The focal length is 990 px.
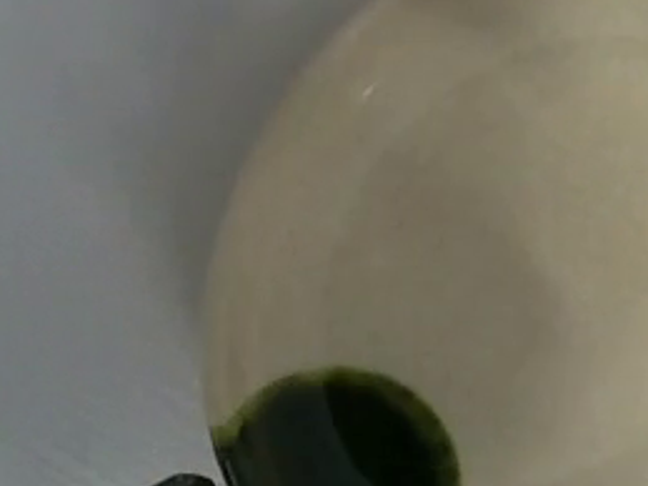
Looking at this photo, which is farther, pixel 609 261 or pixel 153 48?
pixel 609 261

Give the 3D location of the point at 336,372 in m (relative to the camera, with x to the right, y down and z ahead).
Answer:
(0.003, 0.025, 0.194)

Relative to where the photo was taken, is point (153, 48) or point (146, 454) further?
point (146, 454)

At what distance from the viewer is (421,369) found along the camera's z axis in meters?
0.203

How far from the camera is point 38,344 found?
18.9 centimetres

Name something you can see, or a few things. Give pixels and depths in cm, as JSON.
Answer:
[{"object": "cream plate", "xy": [571, 264], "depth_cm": 20.4}]

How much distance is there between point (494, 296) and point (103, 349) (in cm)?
7.7

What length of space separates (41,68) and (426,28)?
6.4 cm

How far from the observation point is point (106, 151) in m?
0.181

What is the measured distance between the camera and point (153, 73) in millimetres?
180

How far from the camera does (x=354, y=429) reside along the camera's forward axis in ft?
0.647

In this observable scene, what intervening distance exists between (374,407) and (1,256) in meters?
0.073

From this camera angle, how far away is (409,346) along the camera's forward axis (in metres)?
0.200

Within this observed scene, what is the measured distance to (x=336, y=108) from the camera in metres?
0.177

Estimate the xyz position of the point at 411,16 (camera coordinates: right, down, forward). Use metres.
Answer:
(0.016, -0.038, 0.175)

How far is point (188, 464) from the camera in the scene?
0.204 m

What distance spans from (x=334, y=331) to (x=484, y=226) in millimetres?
36
